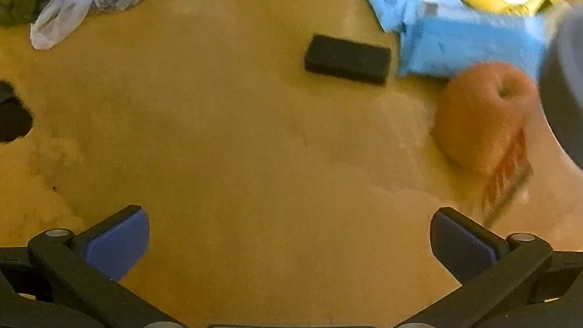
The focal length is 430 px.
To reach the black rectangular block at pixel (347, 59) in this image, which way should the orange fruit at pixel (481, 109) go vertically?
up
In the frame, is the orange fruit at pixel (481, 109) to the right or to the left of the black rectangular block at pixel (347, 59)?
right
